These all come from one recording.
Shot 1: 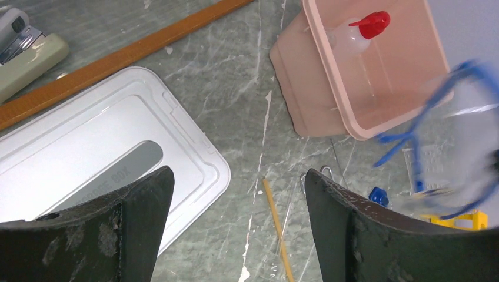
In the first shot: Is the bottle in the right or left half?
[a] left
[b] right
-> b
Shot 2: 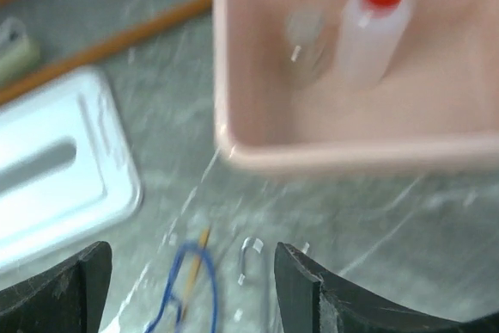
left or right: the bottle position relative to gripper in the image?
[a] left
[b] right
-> b
